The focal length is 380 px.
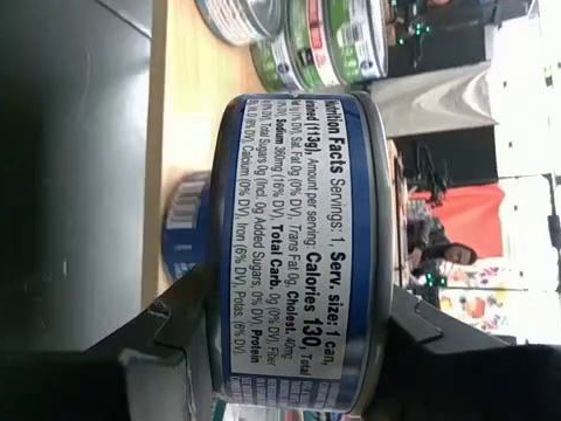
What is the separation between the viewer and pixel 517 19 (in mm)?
4037

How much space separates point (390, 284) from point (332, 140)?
0.101 feet

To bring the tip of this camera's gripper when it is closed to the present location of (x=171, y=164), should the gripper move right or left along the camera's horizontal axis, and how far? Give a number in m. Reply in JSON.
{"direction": "left", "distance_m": 0.062}

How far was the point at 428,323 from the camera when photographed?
69mm

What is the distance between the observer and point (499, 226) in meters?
3.926

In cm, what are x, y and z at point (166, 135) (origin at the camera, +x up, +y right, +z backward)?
(4.2, -6.3, -20.5)

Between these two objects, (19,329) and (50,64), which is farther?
(50,64)

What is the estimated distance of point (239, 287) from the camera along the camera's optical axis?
0.237 feet

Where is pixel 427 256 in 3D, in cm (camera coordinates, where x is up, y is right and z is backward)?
(-34.8, 109.9, -297.6)

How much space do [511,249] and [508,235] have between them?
136 millimetres

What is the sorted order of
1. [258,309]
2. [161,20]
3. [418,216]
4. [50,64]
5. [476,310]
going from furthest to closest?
[476,310]
[418,216]
[50,64]
[161,20]
[258,309]

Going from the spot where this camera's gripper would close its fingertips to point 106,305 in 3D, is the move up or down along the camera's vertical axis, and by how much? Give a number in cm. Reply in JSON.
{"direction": "down", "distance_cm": 7.1}

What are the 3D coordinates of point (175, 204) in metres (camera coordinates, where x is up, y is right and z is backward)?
(0.003, -0.055, -0.197)

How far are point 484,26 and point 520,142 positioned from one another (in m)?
1.200

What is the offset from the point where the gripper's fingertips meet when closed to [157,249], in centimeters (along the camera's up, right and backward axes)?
(-0.3, -6.5, -8.5)

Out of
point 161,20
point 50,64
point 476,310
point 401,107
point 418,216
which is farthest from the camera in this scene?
point 401,107

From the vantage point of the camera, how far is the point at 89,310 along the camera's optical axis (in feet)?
1.054

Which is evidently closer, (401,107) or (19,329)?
(19,329)

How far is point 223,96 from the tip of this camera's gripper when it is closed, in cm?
18.9

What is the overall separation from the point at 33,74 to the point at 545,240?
14.318 ft

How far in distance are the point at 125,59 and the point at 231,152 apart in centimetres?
36.3

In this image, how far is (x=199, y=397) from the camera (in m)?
0.068

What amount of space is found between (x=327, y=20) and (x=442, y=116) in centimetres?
439.2

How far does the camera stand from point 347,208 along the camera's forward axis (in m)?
0.074

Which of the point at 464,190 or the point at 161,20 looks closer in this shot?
the point at 161,20

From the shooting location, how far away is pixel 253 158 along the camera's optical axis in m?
0.078

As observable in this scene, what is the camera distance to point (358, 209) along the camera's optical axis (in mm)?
73
